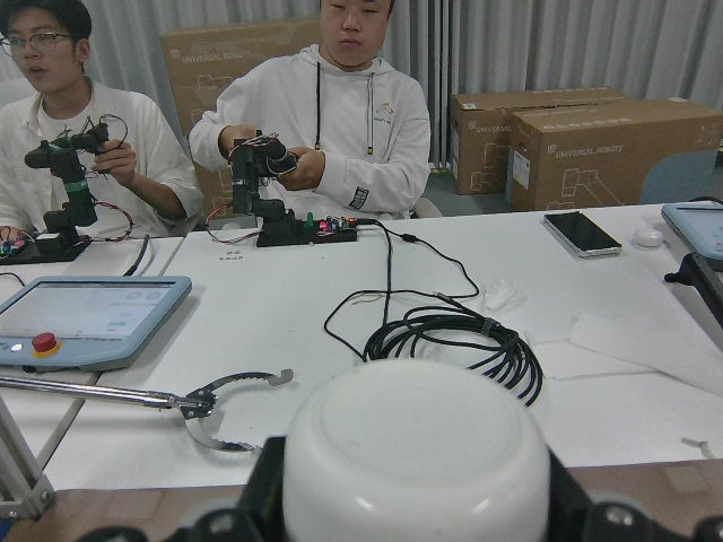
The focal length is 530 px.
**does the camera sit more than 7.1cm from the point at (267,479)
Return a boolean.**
True

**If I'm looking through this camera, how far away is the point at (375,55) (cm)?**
About 134.7cm

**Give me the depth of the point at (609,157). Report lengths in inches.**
About 97.6in

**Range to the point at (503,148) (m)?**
About 2.859m

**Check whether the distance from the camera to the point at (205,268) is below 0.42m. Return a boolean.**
False

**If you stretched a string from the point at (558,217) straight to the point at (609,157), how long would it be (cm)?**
About 169.1cm

